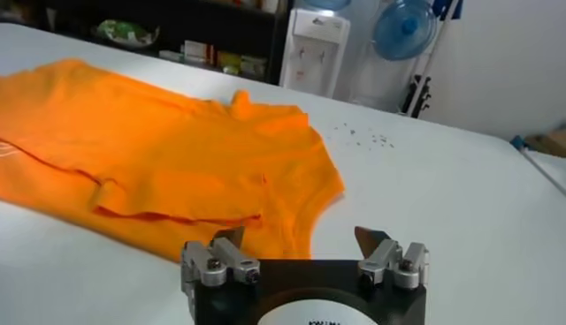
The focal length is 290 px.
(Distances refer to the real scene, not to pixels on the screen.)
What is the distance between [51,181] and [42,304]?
5.57 inches

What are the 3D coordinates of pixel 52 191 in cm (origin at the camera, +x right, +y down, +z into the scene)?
(-22.9, 2.5, 28.4)

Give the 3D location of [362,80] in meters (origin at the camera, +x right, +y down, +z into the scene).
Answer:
(0.476, -0.534, 1.837)

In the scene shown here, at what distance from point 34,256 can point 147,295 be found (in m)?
0.10

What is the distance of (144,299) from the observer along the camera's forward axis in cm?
21.5

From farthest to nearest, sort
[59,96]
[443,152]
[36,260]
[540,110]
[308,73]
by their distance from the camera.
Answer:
[540,110] → [308,73] → [443,152] → [59,96] → [36,260]

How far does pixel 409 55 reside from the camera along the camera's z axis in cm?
136.8

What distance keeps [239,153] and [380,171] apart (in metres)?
0.20

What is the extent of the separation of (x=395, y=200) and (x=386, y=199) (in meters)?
0.01

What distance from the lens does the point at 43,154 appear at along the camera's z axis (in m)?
0.32

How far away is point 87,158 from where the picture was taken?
33.4 cm

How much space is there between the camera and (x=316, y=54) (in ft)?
4.82

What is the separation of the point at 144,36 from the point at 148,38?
0.03m

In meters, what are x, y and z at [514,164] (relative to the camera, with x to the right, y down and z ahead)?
(0.415, -0.002, 0.528)

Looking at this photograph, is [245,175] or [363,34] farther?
[363,34]

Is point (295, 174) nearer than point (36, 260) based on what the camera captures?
No

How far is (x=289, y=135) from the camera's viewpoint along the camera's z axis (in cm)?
46.3

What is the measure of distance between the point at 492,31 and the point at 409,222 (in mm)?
1772

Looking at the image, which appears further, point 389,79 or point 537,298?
point 389,79

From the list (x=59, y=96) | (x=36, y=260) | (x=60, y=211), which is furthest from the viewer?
(x=59, y=96)

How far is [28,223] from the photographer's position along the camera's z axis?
250 mm

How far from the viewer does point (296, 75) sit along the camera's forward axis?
60.93 inches

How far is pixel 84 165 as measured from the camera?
0.32 meters
